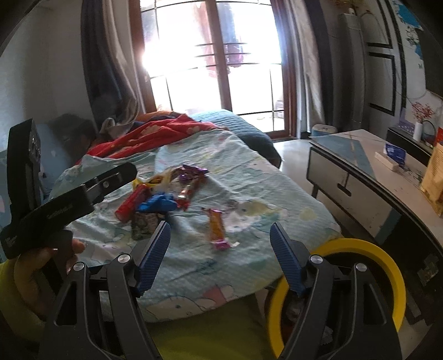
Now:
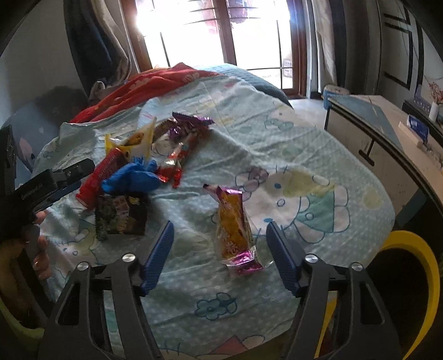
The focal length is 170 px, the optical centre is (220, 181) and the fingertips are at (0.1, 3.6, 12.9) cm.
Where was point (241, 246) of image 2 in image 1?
[219, 236]
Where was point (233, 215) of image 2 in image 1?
[216, 221]
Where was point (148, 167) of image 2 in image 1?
[169, 198]
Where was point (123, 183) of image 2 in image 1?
[155, 205]
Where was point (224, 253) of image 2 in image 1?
[211, 239]
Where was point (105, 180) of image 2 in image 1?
[144, 203]
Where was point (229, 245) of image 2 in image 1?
[213, 235]
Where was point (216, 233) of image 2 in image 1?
[207, 232]
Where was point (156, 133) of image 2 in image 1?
[171, 176]
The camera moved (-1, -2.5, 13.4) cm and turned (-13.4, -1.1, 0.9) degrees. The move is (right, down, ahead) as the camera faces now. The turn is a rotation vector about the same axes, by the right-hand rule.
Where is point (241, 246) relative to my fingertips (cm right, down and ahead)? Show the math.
Match in image 1: (219, 236)
Lens distortion: small
Without the rotation = (219, 236) rotated by (13.4, 1.1, -0.9) degrees = (223, 194)
Disparity in y = 194 - 246 = -52 px
Pixels from centre = 194 - 181 = 13 px
Depth = (focal length × move down - pixels from centre × move ahead) / disparity = (170 × (-2.5) - 13 × 13.4) / (-52) = (-425 - 174.2) / (-52) = -599.2 / (-52) = 11.5 cm
Right of the camera ≈ 1.5 cm
Down from the camera ≈ 4.6 cm
Offset = (right, down, depth) - fingertips = (1.5, 4.6, 11.5) - (0.1, 3.6, 12.9) = (1.4, 1.0, -1.4) cm
Would the fingertips close on that exact spot? yes
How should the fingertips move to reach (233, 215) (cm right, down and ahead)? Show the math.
Match in image 1: (216, 221)
Lens distortion: small
Without the rotation = (216, 221) rotated by (13.4, 1.1, -0.9) degrees = (220, 181)
Disparity in y = 181 - 215 = -34 px
Pixels from centre = 181 - 181 = 0 px
Depth = (focal length × move down - pixels from centre × move ahead) / disparity = (170 × (-2.5) - 0 × 13.4) / (-34) = (-425 - 0) / (-34) = -425 / (-34) = 12.5 cm
Right of the camera = (x - centre x) × depth / focal length = (233 - 220) × 12.5 / 170 = 1.0 cm
Down from the camera = (y - centre y) × depth / focal length = (215 - 181) × 12.5 / 170 = 2.5 cm
Offset = (right, down, depth) - fingertips = (1.0, 2.5, 12.5) - (0.1, 3.6, 12.9) = (0.9, -1.1, -0.4) cm
Would the fingertips close on that exact spot? maybe
